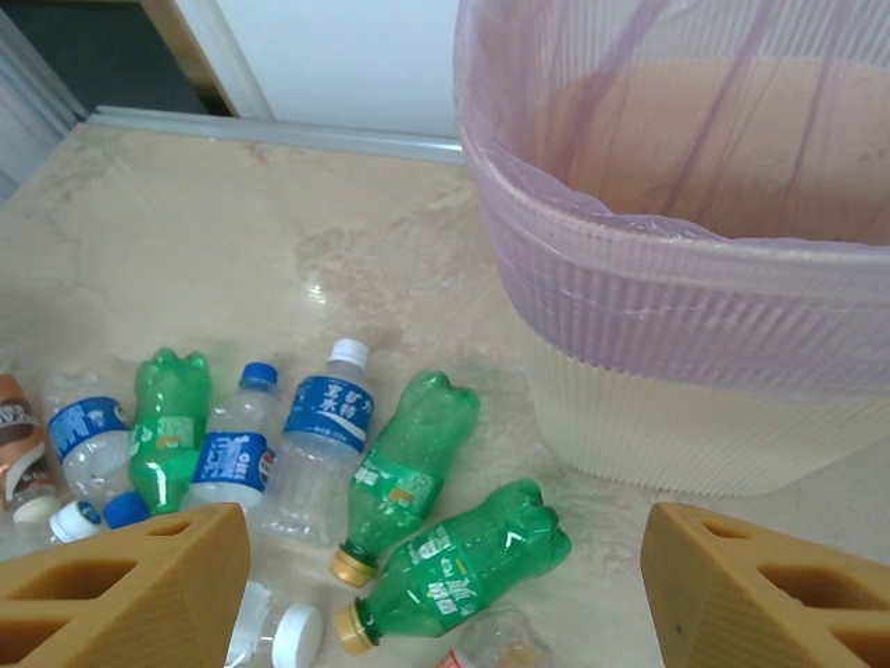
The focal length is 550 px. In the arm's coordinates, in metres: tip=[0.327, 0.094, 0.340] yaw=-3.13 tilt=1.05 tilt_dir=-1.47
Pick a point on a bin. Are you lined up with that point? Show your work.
Bin: at (696, 404)
Where the gripper would land if it went straight down: (516, 641)
Gap right in the picture ≈ 0.090 m
Gap up in the picture ≈ 0.083 m
Picture right, in the arm's axes = (cos(yaw), sin(yaw)) = (cos(-3.13), sin(-3.13)) = (-1.000, -0.012)
Picture up, in the arm's axes = (-sin(yaw), cos(yaw)) = (0.012, -1.000)
Move = gap right * picture right + gap up * picture up = 0.090 * (-1.000, -0.012) + 0.083 * (0.012, -1.000) = (-0.089, -0.084) m
Goal = tip + move = (0.327, 0.094) + (-0.089, -0.084) = (0.238, 0.010) m
Distance to move = sqrt((-0.089)^2 + (-0.084)^2) = 0.122 m
Lined up (within 0.02 m)? 0.122 >= 0.02, so no
